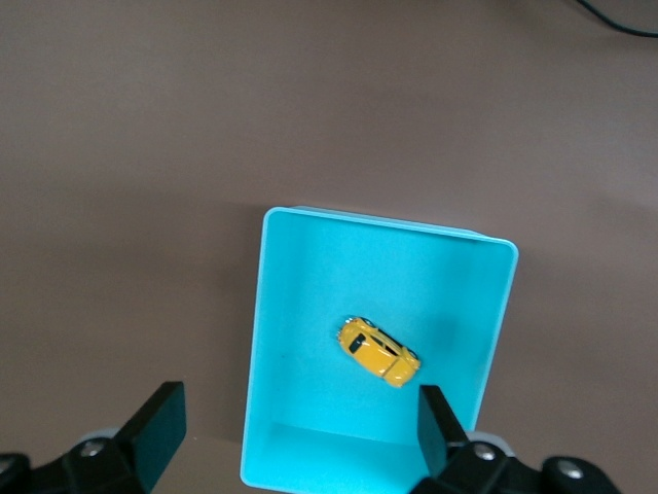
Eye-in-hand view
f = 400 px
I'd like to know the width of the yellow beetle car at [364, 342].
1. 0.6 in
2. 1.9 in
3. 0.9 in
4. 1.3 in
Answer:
2.
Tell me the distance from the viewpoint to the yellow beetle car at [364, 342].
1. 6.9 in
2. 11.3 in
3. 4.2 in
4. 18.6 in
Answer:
4.
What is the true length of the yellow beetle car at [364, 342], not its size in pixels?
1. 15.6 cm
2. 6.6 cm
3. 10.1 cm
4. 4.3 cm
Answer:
3.
